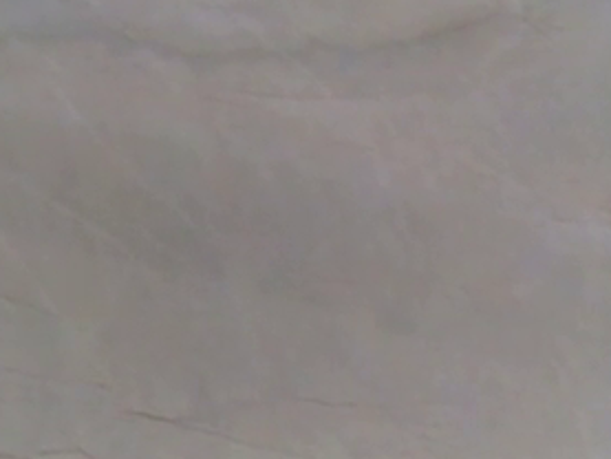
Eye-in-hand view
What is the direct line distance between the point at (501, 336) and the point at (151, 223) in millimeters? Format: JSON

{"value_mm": 104}

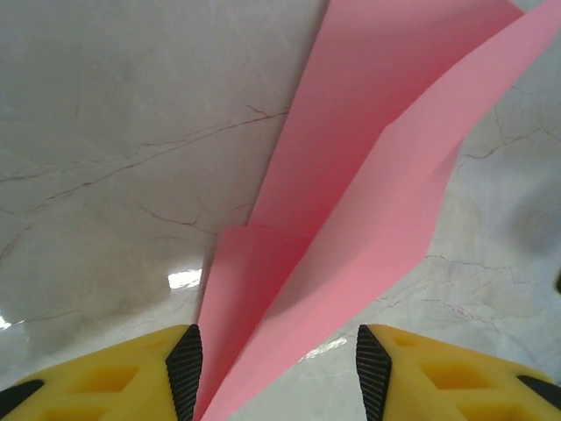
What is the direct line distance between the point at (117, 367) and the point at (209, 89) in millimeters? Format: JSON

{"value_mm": 72}

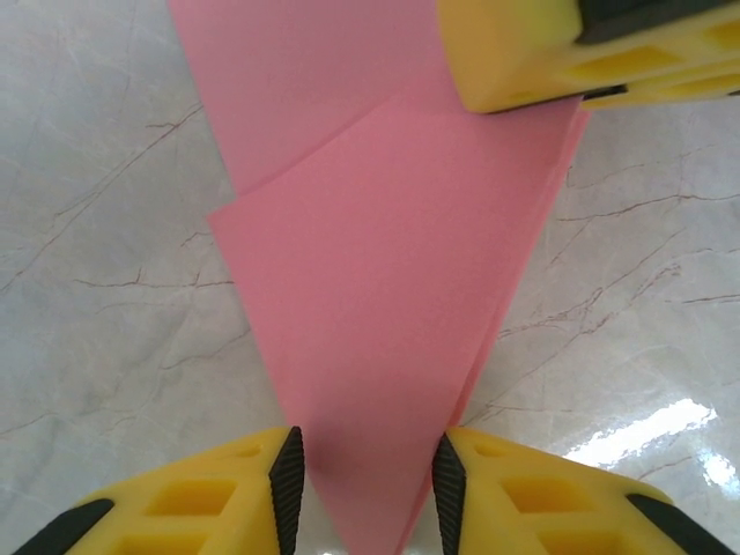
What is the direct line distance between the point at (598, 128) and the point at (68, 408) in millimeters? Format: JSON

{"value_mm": 144}

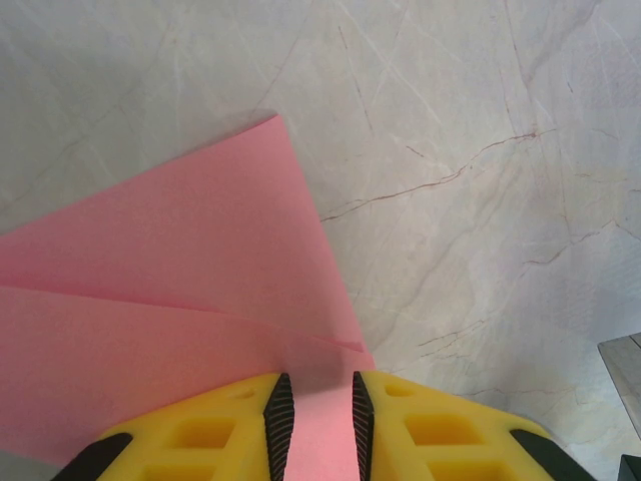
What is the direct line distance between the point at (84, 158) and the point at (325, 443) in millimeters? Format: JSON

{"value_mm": 88}

